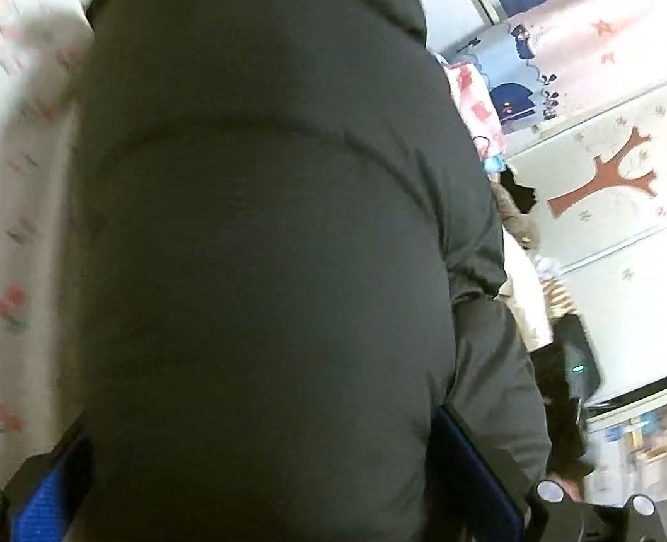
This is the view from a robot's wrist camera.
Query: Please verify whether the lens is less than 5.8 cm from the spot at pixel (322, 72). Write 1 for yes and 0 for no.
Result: 0
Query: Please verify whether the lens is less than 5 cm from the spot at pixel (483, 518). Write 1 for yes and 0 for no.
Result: 0
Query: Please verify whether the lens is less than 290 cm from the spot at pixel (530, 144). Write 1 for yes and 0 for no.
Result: 1
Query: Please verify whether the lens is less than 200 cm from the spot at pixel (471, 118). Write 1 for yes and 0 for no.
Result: 1
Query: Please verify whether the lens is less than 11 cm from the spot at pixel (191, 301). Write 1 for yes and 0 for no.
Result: 1
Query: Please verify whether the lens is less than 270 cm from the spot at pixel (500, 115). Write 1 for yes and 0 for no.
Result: 1
